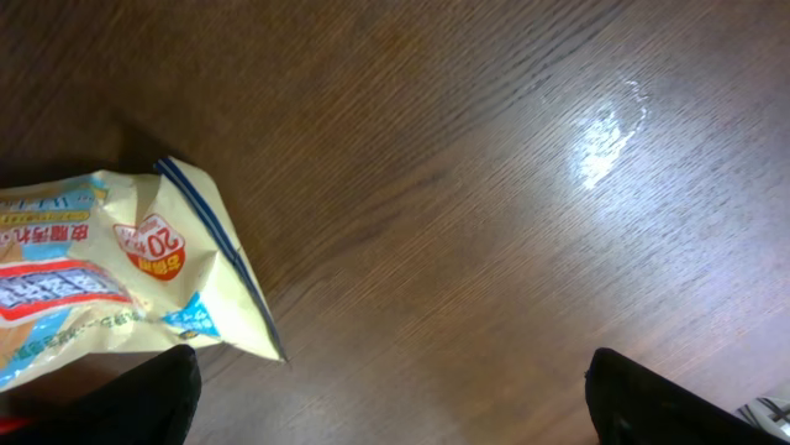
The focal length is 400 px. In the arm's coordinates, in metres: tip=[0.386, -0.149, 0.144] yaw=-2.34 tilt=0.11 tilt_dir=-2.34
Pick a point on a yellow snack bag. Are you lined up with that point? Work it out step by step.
Yellow snack bag: at (127, 278)
Spot straight below the gripper: (363, 173)
Error right in the image ~ -0.117 m
Error up in the image ~ -0.034 m
Image right, in the arm's axes = (cos(yaw), sin(yaw)) = (cos(-2.34), sin(-2.34)) = (-0.696, -0.718)
Image up, in the arm's axes = (-sin(yaw), cos(yaw)) = (0.718, -0.696)
Move = error right * image right + error up * image up = -0.117 * (-0.696, -0.718) + (-0.034) * (0.718, -0.696) = (0.057, 0.108) m
New position = tip + move = (0.386, -0.149) + (0.057, 0.108) = (0.443, -0.041) m
Length of the move = sqrt(0.057**2 + 0.108**2) = 0.122 m
Lined up (within 0.02 m)? 0.122 >= 0.02, so no
